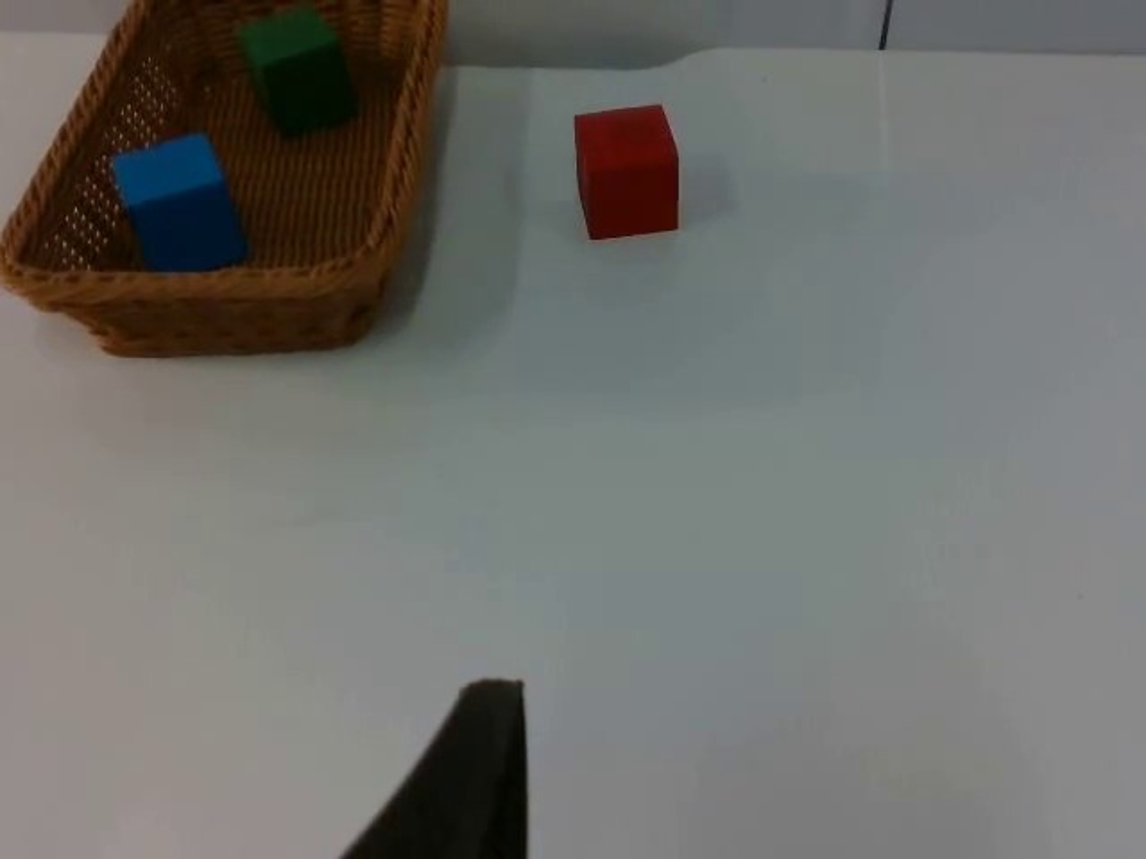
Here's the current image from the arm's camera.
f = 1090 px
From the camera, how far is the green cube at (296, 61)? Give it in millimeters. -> 633mm
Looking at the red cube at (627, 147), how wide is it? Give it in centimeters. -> 5cm
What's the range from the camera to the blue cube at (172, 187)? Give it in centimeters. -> 55cm
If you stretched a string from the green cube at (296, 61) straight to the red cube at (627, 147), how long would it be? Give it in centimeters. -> 21cm
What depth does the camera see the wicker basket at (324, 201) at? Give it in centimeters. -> 62cm
